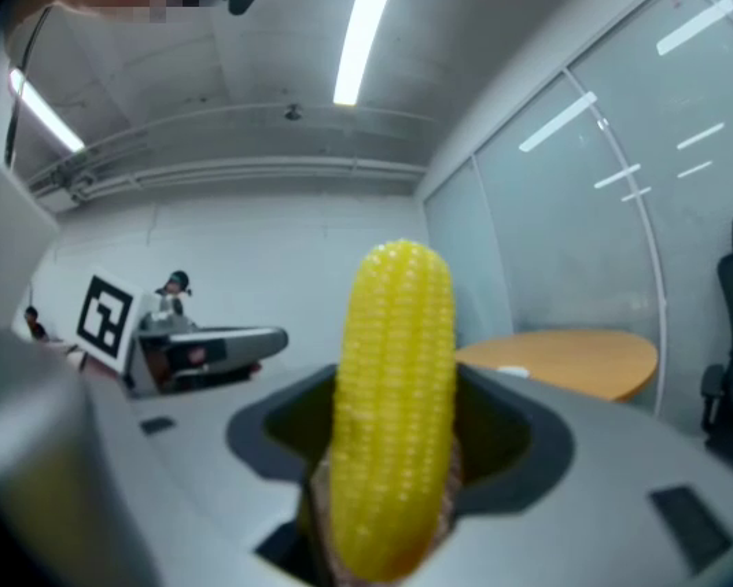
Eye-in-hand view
(1) Which is further into the scene, the surface at (512, 244) or the surface at (352, 169)?
Solution: The surface at (352, 169).
(2) Which is further into the scene, the surface at (541, 148) or the surface at (346, 268)?
Solution: The surface at (346, 268).
(3) Which is further into the scene, the surface at (533, 199) or the surface at (308, 172)?
Solution: The surface at (308, 172).
(4) What is the Euclidean distance between the surface at (512, 244) and the surface at (541, 148)? Report lengths in centimetres. Round it. Spell it out.
Solution: Seventy-four centimetres.
(5) What distance separates the surface at (346, 268) from the surface at (533, 199)? Report lengths in centimetres. Round it. Spell it out.
Solution: Two hundred seven centimetres.
(6) I'm wondering how far the surface at (352, 169) is from the surface at (559, 264). Report lengths in centimetres. Round it. Spell it out.
Solution: Two hundred twenty-eight centimetres.
